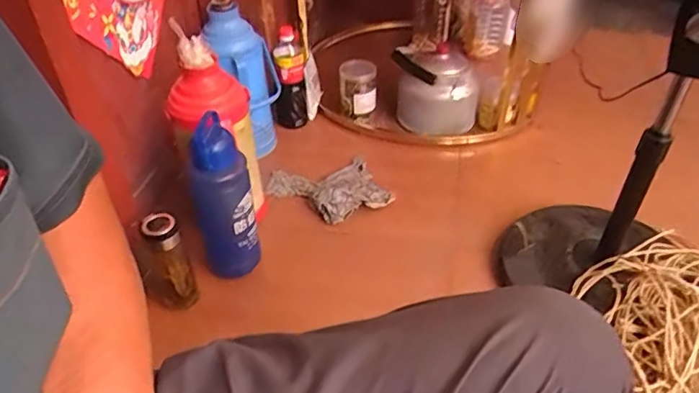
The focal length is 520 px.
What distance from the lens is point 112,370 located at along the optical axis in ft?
0.981

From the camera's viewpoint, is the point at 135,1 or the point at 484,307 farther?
the point at 135,1

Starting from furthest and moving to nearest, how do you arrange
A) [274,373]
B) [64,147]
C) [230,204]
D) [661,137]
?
[230,204] > [661,137] > [274,373] > [64,147]

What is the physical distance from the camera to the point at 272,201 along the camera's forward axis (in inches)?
45.76

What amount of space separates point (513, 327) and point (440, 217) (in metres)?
0.766

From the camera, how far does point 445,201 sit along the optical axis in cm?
112.4

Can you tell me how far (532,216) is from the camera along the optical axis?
3.757ft

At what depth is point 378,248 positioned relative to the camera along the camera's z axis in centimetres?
106.6

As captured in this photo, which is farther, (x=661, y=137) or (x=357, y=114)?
(x=357, y=114)

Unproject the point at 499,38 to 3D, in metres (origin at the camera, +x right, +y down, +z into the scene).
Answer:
(0.415, -0.439, 1.449)

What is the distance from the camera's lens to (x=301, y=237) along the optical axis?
43.96 inches

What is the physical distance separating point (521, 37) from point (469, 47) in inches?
16.42

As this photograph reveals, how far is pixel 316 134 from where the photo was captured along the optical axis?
1.419 metres

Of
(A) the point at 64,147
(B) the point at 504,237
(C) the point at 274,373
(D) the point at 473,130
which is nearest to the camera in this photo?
(A) the point at 64,147

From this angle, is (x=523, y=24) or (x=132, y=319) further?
(x=523, y=24)

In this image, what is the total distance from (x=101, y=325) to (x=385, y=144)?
1.055 metres

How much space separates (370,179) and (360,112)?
0.214 meters

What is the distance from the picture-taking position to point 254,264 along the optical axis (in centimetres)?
100.4

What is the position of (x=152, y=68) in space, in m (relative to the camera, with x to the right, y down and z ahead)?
(-0.391, -0.255, 1.035)

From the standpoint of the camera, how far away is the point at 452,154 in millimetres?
1262

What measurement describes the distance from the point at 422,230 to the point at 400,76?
472 millimetres

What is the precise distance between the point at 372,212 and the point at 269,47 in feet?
1.460

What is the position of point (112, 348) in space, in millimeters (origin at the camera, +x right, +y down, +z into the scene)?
(-139, 90, 307)
